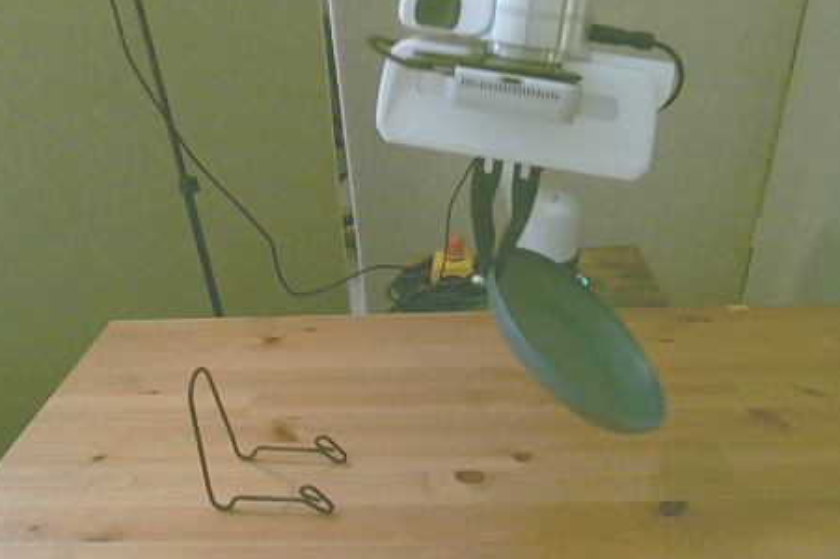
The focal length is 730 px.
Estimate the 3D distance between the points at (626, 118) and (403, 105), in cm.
15.6
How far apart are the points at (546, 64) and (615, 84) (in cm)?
4.8
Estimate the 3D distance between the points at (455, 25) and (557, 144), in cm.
10.5
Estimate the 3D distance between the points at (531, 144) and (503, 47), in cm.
6.8
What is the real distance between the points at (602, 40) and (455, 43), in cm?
9.8
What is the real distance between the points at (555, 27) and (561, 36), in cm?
0.7
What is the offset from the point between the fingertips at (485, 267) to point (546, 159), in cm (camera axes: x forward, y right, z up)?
-6.7, 3.9, 6.7
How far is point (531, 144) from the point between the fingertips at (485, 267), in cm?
10.8
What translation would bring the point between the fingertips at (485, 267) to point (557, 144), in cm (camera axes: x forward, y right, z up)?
-7.5, 4.6, 7.6
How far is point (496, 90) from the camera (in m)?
0.50
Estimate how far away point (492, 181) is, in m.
0.54
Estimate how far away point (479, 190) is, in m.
0.54
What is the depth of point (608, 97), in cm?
49.1
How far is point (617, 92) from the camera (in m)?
0.49
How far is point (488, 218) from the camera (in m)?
0.55
